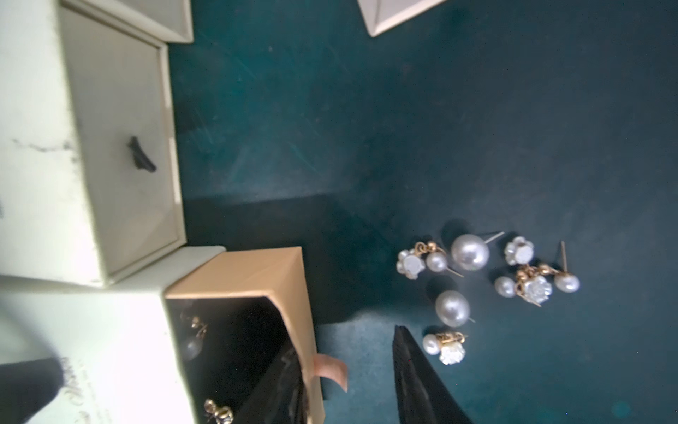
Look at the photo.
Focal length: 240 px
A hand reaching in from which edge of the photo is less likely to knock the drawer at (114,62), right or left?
right
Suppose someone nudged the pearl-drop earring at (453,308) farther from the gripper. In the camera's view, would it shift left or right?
right
